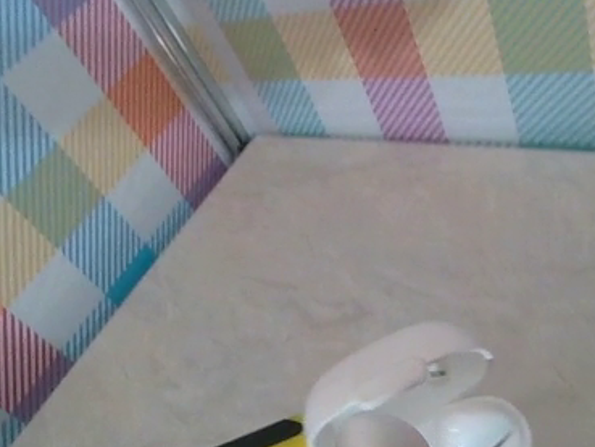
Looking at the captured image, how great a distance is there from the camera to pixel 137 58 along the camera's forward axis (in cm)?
83.4

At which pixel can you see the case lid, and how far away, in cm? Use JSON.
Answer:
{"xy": [395, 371], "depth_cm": 12.8}

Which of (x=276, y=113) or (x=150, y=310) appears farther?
(x=276, y=113)

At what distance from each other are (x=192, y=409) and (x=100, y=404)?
12.1cm

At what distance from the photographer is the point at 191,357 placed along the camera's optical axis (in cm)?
65.6

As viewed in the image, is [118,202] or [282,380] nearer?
[282,380]

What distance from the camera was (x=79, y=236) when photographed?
2.600 feet

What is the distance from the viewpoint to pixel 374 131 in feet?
2.601

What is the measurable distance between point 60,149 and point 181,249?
0.176m

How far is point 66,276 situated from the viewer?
78.3 cm

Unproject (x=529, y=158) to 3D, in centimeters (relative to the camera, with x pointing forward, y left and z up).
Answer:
(64.4, -24.1, 6.7)

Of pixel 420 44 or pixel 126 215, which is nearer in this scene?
pixel 420 44

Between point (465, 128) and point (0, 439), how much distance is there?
63.3 cm

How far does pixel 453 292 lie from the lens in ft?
1.856

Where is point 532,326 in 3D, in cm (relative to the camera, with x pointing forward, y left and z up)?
(50.4, -19.5, -8.5)

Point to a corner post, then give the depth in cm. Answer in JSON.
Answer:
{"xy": [162, 16], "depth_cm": 82.7}

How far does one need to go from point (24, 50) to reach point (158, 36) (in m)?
0.170

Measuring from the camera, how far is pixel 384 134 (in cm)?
78.6

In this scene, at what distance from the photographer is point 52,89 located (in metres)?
0.751
